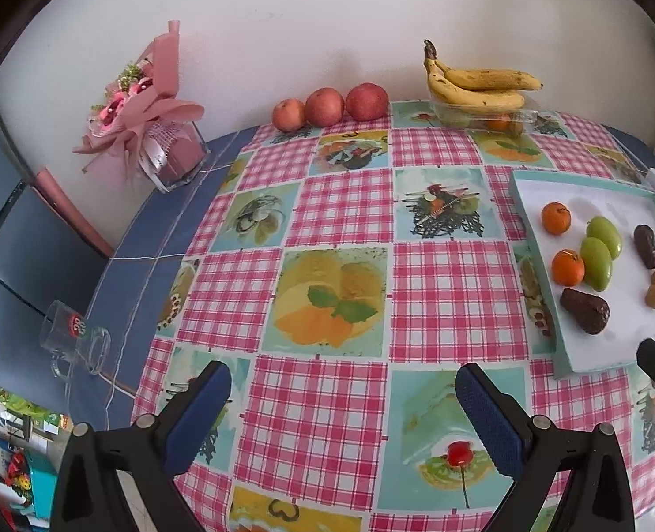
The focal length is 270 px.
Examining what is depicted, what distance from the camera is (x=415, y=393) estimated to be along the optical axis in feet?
0.612

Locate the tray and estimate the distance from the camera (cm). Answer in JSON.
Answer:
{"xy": [540, 185], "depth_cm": 24.8}

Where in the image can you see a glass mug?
[74,339]

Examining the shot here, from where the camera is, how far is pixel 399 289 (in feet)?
0.802

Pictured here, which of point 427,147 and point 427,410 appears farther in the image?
point 427,147

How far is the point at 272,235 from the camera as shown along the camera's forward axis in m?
0.333

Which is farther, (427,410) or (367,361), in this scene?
(367,361)

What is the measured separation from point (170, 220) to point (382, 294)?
1.370 feet

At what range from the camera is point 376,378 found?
20.3cm

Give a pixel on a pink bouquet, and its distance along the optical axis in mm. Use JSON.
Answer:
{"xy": [147, 106], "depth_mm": 323}

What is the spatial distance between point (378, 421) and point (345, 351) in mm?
66

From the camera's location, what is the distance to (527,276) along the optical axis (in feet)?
0.690

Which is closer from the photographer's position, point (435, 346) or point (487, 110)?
point (435, 346)

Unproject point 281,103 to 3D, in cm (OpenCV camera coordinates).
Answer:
(-9.6, -32.9, 47.0)

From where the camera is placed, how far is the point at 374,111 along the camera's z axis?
1.388 feet

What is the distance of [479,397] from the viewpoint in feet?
0.251

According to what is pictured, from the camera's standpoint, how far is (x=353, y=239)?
11.52 inches

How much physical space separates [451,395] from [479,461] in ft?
0.197

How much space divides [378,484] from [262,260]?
0.258 metres

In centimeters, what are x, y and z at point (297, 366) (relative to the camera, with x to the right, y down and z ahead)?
(-2.7, 8.9, 22.8)
